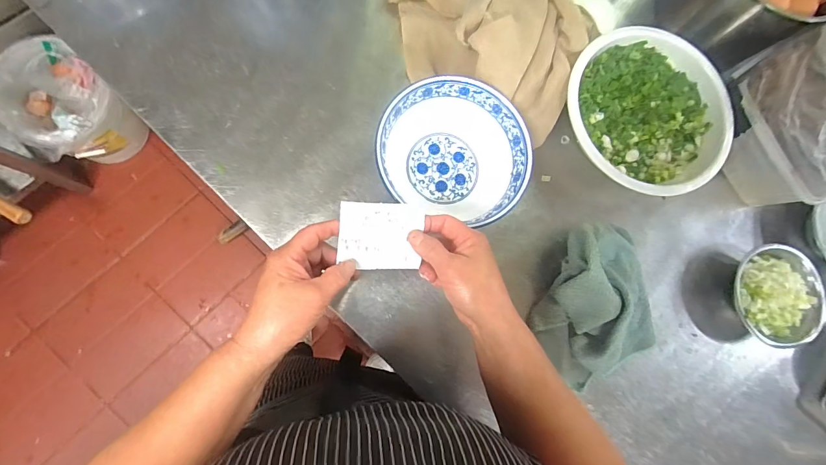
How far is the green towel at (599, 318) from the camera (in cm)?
46.1
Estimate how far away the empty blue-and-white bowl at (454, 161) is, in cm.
45.8
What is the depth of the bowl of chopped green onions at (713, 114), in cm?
50.9
